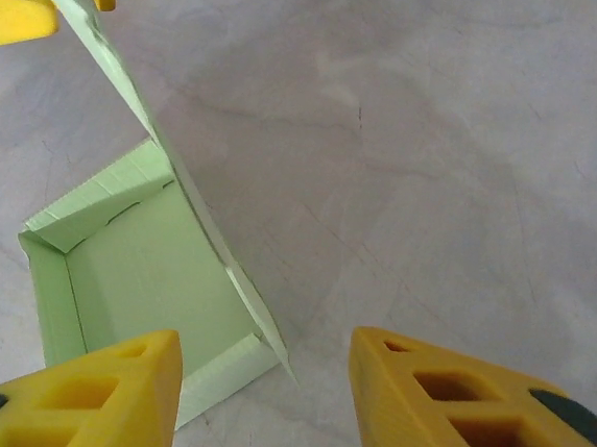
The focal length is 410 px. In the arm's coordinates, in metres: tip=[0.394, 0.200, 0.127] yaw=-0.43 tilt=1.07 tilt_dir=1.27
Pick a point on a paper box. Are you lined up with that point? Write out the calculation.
Paper box: at (132, 259)
Going straight down, the gripper lands at: (322, 413)
Gap right in the image ≈ -0.115 m
Gap up in the image ≈ 0.092 m
Image right, in the arm's axes = (cos(yaw), sin(yaw)) = (cos(-0.43), sin(-0.43)) = (0.909, -0.417)
Image up, in the arm's axes = (-sin(yaw), cos(yaw)) = (0.417, 0.909)
Move = gap right × image right + gap up × image up = -0.115 × (0.909, -0.417) + 0.092 × (0.417, 0.909) = (-0.066, 0.132) m
Target = tip + move = (0.394, 0.200) + (-0.066, 0.132) = (0.328, 0.332) m
Length of the move = √((-0.066)² + 0.132²) = 0.148 m
Lined up (within 0.02 m)? 0.148 ≥ 0.02, so no
